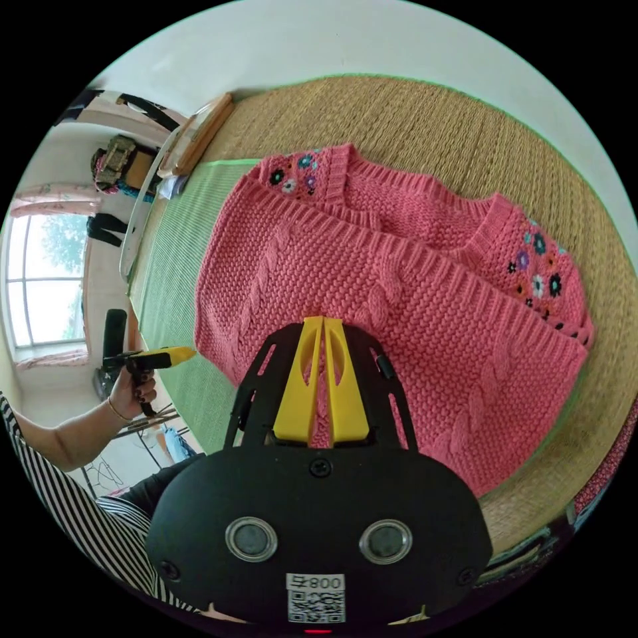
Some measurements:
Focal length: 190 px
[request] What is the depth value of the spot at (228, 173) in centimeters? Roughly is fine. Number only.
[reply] 36
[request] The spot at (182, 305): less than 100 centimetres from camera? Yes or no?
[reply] Yes
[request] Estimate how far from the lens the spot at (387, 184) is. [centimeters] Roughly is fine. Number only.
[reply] 21
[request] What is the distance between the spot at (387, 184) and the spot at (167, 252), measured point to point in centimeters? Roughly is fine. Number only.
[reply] 74
